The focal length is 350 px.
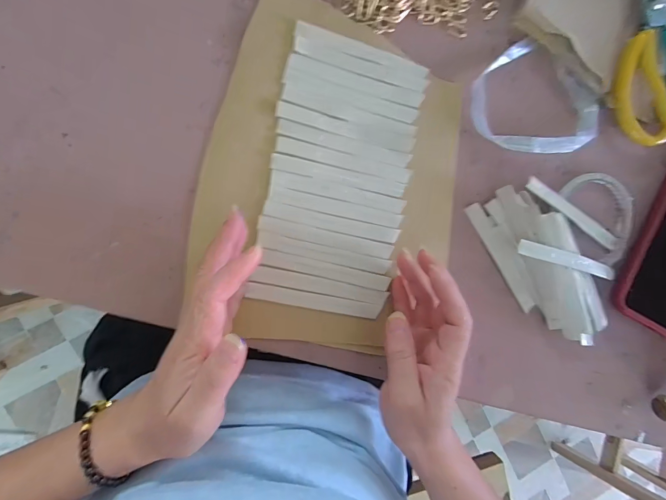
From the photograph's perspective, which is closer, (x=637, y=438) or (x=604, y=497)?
(x=637, y=438)

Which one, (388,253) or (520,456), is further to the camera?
(520,456)

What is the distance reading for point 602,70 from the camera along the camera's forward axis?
1.041 ft

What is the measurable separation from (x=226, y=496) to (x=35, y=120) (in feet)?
0.962

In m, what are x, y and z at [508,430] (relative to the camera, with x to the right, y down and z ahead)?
(0.531, 0.543, 1.092)

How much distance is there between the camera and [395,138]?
298mm

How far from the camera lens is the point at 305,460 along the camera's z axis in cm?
26.6

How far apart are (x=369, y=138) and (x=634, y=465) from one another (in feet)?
4.641

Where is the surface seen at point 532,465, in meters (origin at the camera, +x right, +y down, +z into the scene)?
(0.619, 0.666, 1.121)

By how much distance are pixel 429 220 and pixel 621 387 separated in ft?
0.835

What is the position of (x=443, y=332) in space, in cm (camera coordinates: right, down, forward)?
(7.7, 5.6, 24.6)

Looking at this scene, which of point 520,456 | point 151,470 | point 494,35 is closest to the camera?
point 151,470

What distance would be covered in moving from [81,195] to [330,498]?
282mm

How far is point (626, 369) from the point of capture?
13.82 inches

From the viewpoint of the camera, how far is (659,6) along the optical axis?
0.999 feet

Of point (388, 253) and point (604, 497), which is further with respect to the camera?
point (604, 497)

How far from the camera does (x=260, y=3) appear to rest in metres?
0.274

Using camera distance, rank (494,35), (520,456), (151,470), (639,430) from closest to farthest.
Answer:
(151,470)
(494,35)
(639,430)
(520,456)

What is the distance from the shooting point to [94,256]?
27.1 cm

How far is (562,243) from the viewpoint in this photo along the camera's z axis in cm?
31.6

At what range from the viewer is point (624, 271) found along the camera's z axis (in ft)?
1.094

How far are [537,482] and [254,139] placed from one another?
1362 millimetres

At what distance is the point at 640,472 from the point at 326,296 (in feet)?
4.467
